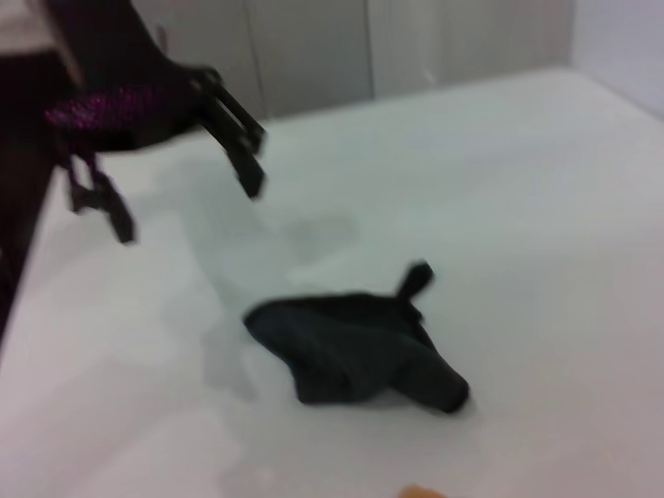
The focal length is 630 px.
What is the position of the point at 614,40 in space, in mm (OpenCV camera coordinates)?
(277, -211, 637)

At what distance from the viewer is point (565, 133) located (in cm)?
59.1

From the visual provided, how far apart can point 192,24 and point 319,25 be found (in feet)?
1.139

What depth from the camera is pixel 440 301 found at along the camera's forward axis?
425mm

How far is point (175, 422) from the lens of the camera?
369 mm

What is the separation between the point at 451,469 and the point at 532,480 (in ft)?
0.129

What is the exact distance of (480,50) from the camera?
3.818 ft

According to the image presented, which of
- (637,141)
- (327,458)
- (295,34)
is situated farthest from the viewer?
(295,34)

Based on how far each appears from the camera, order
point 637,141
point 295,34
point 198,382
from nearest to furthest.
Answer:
point 198,382 → point 637,141 → point 295,34

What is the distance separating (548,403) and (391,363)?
0.298 feet

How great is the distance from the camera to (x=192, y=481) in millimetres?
336

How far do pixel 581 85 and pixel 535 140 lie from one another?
130 mm

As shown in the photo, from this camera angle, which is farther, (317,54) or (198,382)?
(317,54)

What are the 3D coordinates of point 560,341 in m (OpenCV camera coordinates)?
(0.135, 0.056, 0.386)

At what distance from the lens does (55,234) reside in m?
0.543

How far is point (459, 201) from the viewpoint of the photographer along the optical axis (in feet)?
1.697

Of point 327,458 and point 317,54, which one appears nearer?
point 327,458

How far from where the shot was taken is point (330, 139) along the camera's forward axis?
630 millimetres

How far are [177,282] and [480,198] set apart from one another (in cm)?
25.2

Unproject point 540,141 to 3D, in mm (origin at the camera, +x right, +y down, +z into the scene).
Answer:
(185, -101, 583)

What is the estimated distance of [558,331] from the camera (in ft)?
1.287

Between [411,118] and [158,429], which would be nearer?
[158,429]

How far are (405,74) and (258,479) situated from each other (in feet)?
4.437
